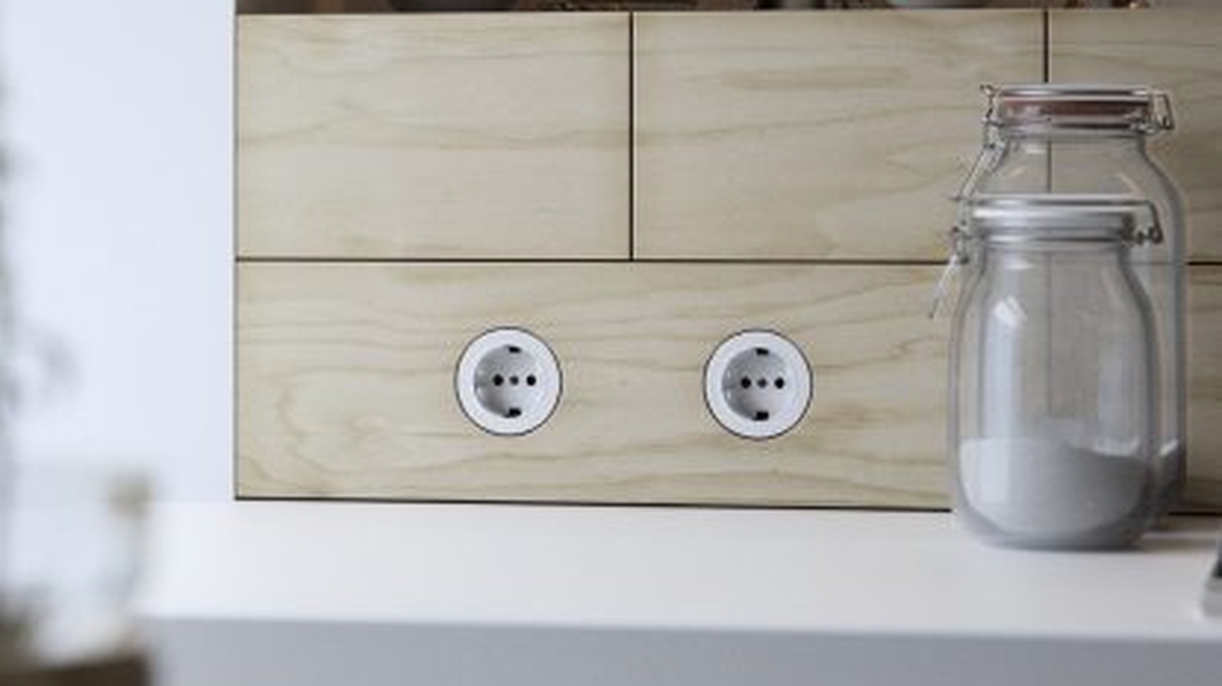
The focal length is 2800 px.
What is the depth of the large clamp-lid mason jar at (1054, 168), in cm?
185.9
